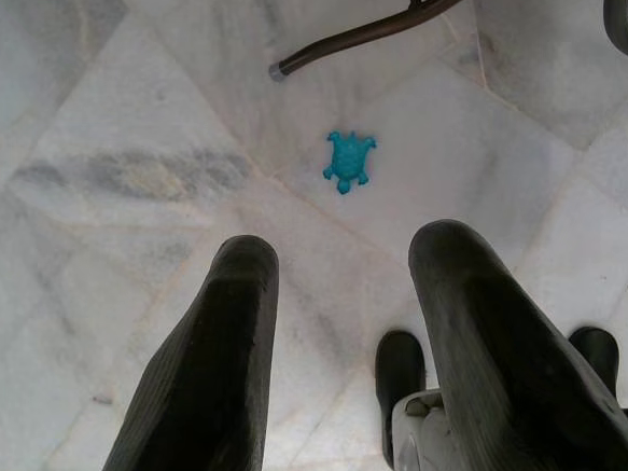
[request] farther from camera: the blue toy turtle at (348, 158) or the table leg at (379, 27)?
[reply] the blue toy turtle
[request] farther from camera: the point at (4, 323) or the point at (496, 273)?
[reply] the point at (4, 323)
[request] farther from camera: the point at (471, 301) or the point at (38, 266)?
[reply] the point at (38, 266)
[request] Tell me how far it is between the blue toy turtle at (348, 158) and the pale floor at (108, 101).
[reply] about 387 millimeters
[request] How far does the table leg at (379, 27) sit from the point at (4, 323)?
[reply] about 699 millimeters
